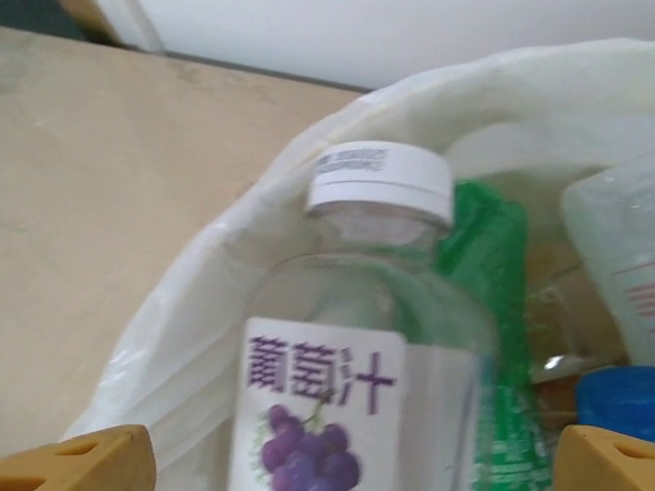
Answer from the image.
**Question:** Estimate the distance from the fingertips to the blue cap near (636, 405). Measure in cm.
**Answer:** Roughly 9.4cm.

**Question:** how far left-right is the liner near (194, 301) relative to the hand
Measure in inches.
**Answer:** Around 1.7in to the left.

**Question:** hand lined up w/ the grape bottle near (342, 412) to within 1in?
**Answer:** yes

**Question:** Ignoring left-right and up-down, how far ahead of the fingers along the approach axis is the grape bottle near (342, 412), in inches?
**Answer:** 0.9in.

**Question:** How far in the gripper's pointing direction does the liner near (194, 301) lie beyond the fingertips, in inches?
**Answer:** Around 1.7in forward.

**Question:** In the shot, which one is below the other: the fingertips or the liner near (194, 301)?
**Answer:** In the shot, the fingertips are below the liner near (194, 301).

